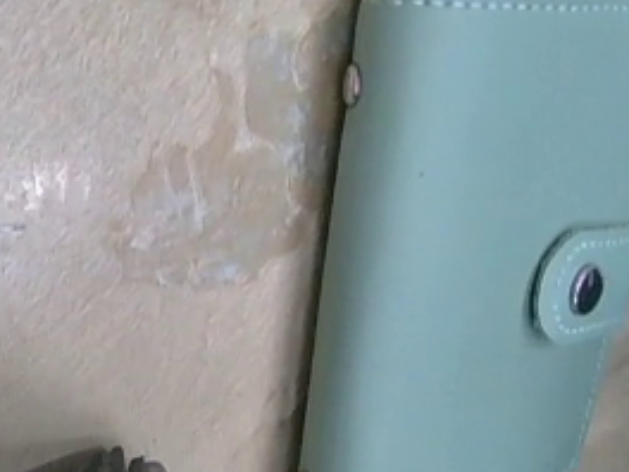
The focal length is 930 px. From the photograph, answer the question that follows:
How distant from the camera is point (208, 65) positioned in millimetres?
137

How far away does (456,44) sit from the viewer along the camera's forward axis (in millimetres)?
146

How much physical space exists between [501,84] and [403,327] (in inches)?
1.63

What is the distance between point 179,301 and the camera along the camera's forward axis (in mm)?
146

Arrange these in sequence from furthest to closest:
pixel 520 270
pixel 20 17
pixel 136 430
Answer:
pixel 520 270, pixel 136 430, pixel 20 17

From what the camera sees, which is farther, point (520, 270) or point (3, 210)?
point (520, 270)

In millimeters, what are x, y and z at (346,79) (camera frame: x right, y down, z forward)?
(5, -25, 153)

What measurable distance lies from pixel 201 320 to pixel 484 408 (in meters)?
0.061

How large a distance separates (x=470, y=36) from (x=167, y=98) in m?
0.047

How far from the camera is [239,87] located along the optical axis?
14.2 centimetres

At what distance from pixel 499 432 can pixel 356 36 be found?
0.272 ft

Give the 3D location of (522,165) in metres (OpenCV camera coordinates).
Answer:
(0.034, -0.011, 0.164)

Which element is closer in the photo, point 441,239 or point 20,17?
point 20,17

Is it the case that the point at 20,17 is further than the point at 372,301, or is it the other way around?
the point at 372,301

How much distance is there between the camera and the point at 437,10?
14.3 cm

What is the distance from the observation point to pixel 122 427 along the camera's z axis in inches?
5.71

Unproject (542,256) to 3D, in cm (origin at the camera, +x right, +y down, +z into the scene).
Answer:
(4.0, 0.4, 17.5)

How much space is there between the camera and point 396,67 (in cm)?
14.5

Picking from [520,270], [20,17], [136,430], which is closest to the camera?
[20,17]

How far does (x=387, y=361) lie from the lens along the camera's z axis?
15.8 centimetres

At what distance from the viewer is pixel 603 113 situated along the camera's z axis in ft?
0.572

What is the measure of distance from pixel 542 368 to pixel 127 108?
0.101 meters
